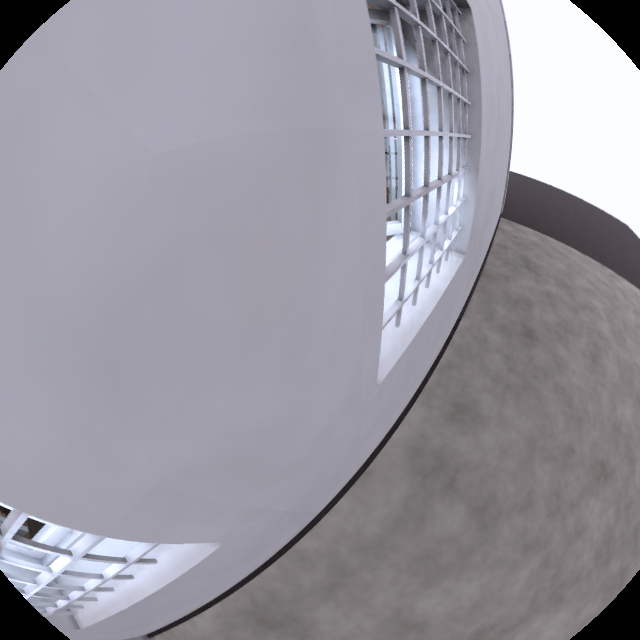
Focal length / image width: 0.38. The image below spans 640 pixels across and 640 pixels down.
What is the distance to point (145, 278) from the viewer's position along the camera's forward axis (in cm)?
12.5

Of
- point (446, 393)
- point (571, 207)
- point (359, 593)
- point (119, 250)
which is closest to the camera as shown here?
point (119, 250)

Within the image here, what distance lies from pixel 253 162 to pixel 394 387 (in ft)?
2.819

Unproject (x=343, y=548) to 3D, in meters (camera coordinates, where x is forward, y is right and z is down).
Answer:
(0.918, 0.128, 1.248)

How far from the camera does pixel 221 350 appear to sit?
0.649 feet

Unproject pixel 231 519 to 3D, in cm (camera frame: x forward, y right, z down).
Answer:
(34.5, -17.4, 39.1)

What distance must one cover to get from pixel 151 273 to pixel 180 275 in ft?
0.070

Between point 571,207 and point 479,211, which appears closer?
point 479,211

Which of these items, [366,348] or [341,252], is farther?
[366,348]

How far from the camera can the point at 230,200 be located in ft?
0.486

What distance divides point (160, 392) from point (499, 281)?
3.090 meters

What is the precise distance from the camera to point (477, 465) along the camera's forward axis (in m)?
1.108

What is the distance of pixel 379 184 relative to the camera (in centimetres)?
27.1

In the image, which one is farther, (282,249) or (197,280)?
(282,249)

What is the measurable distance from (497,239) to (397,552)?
4033mm

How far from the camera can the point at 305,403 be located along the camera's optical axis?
35.7 cm

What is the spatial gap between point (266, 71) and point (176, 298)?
0.592ft

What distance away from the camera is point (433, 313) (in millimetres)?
869

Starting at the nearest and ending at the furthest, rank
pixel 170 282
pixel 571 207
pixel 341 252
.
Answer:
pixel 170 282, pixel 341 252, pixel 571 207

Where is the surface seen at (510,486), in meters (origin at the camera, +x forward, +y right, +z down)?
(0.936, 1.186, 1.036)

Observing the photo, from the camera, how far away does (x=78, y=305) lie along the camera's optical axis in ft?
0.307

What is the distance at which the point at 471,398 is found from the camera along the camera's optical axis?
1.443m

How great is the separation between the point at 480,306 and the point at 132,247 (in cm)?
257.2
